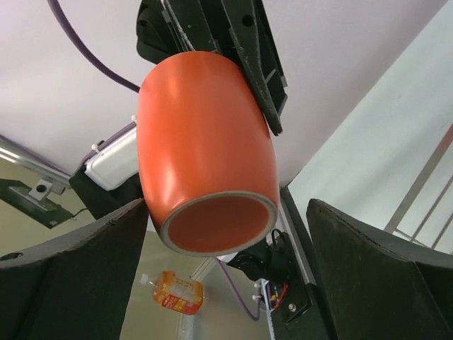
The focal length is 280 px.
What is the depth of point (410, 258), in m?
0.07
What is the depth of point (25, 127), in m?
0.73
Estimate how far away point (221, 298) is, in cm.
79.6
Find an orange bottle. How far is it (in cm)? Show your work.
Pixel: (176, 292)
Opposite edges: (141, 279), (202, 302)
Span in pixels = √((202 - 141)² + (302 - 279)²) = 65 px
True span ≈ 20.5 cm
Distance from the camera = focal length × true span / span in pixels = 280 × 20.5 / 65 = 88.3 cm
